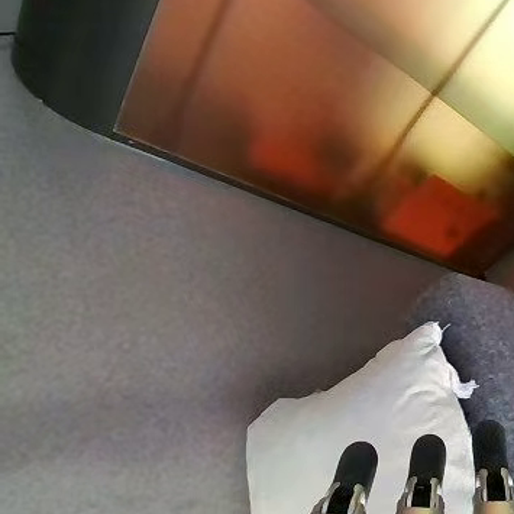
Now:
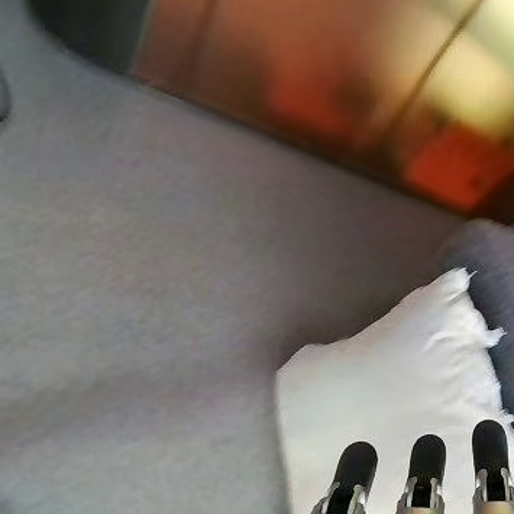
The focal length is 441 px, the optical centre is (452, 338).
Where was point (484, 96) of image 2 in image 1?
[460, 151]
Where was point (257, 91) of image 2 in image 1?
[238, 149]
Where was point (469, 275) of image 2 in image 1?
[442, 329]
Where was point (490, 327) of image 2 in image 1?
[463, 380]
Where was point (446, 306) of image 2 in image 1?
[421, 359]
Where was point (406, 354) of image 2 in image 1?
[378, 409]
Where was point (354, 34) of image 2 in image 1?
[333, 97]
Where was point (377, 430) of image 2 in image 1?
hidden
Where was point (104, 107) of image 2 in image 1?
[83, 164]
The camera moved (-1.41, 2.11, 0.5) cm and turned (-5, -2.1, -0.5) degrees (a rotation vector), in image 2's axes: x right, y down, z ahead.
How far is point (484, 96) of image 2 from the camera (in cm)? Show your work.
Same point in image 1: (460, 151)
Lens distortion: small
Without the rotation = (460, 151) rotated by (5, 2.1, 0.5) degrees = (479, 104)
Shift in y = 104 − 96 = 8 px, too small to triangulate
Estimated depth ≈ 111.0 cm
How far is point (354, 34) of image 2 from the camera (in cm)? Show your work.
Same point in image 1: (333, 97)
Lens distortion: small
Without the rotation = (333, 97) rotated by (5, 2.1, 0.5) degrees = (347, 46)
Shift in y = 46 − 34 = 12 px
Pixels from centre = 46 − 338 = -292 px
Depth = (focal length × move down − pixels from centre × move ahead) / shift = (441 × 2.11 − (-292) × 0.5) / 12 = (930.51 − (-146)) / 12 = 1076.51 / 12 = 89.7 cm
